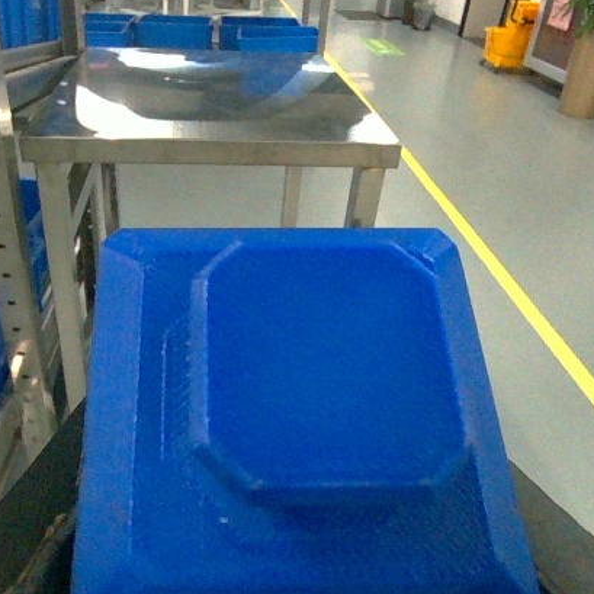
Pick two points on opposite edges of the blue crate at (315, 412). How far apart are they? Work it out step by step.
True size ≈ 4.4 cm
Endpoints: (87, 412), (495, 412)
Size in the image = 495 - 87 = 408 px
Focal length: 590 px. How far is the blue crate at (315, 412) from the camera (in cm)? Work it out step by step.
Distance = focal length × true size / size in the image = 590 × 4.4 / 408 = 6.4 cm
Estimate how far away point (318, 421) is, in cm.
6.1
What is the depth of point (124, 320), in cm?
6.6
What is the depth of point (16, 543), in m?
0.062
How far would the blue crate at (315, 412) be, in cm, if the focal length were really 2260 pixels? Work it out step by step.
Distance = focal length × true size / size in the image = 2260 × 4.4 / 408 = 24.4 cm
